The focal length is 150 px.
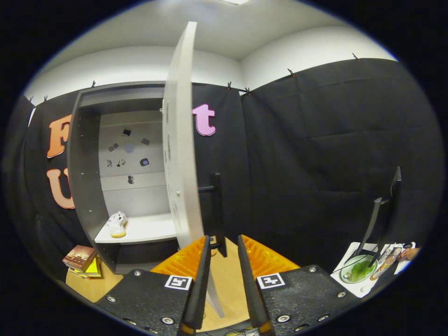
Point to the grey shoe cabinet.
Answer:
(85, 177)

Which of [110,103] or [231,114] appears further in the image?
[231,114]

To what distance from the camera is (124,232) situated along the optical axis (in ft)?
1.370

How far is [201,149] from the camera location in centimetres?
105.4

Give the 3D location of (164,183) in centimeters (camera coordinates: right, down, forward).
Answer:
(-29.9, 8.5, 72.4)

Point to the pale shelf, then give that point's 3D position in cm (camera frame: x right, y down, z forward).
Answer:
(146, 229), at (-30.2, 26.9, 48.8)

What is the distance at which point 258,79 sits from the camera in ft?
4.563

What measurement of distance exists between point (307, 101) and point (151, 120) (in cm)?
91.2

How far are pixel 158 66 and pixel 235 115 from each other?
0.996 m

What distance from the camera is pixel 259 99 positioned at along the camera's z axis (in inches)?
43.10

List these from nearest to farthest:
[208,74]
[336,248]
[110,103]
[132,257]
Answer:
[110,103] → [132,257] → [336,248] → [208,74]

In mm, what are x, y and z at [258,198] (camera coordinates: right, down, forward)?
(277, 269, 1156)

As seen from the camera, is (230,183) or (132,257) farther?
(230,183)

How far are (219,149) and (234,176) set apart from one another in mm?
258

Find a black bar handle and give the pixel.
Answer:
(216, 205)

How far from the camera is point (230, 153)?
114.0 centimetres

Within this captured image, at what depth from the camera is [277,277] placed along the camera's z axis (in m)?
0.058

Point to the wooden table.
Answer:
[230,280]

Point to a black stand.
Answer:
[371,221]

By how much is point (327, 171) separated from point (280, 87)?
2.412ft

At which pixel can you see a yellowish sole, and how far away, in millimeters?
(119, 236), 379 millimeters

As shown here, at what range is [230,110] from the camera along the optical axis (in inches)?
45.21

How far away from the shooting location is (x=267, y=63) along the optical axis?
122.6 centimetres
